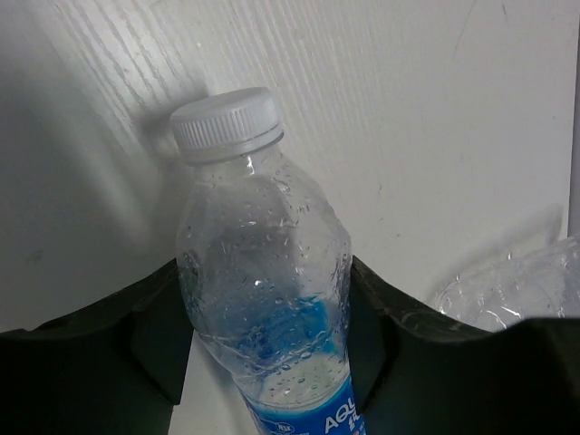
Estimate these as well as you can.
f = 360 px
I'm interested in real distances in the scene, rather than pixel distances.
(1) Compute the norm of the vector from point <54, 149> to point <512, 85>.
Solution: 25.9 cm
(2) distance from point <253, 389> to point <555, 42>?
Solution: 28.6 cm
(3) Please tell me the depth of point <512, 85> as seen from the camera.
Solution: 22.9 cm
